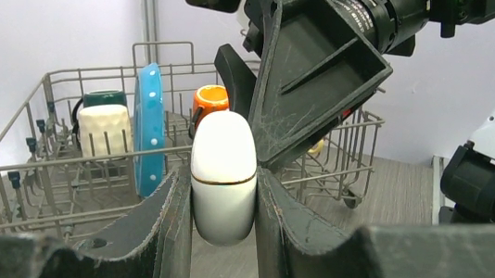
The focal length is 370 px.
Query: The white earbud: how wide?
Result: About 2.1 cm.
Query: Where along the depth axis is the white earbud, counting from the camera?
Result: About 11.9 cm.
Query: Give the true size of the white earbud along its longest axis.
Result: About 4.7 cm.
